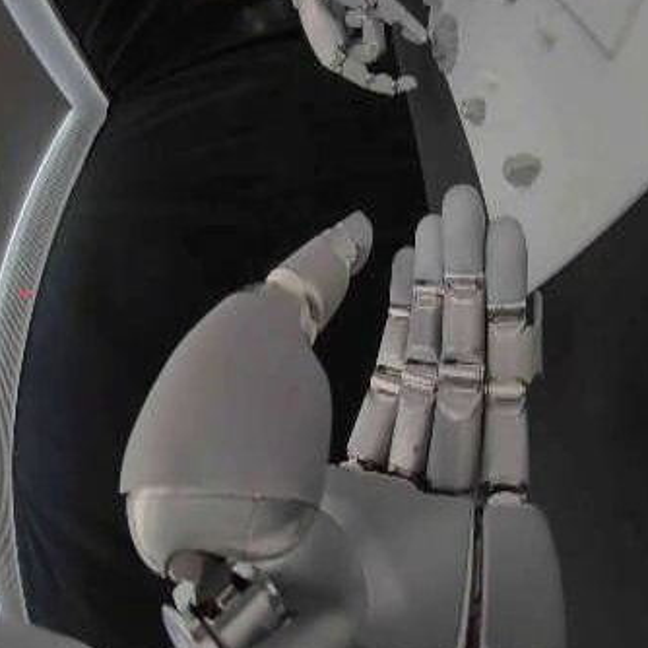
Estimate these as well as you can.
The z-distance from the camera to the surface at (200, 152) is 1085 mm.
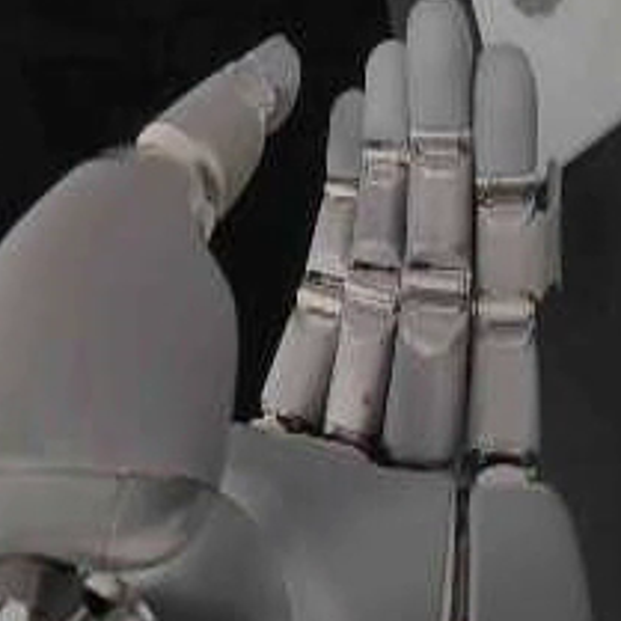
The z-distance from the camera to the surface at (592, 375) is 173 mm.
